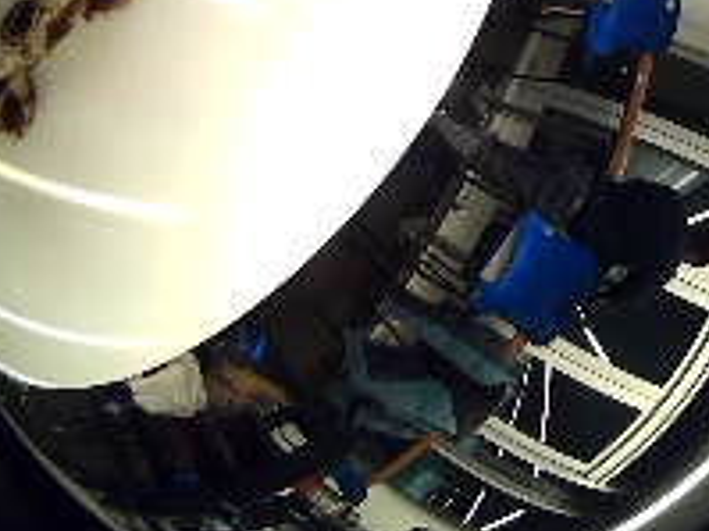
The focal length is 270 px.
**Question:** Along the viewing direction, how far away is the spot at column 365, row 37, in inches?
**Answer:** 6

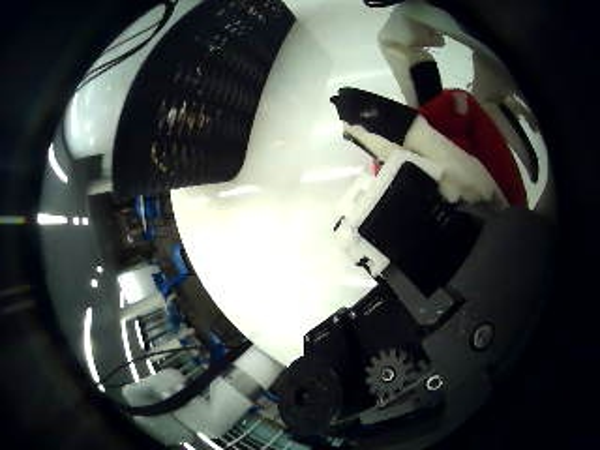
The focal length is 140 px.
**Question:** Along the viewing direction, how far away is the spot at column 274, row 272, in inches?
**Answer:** 6

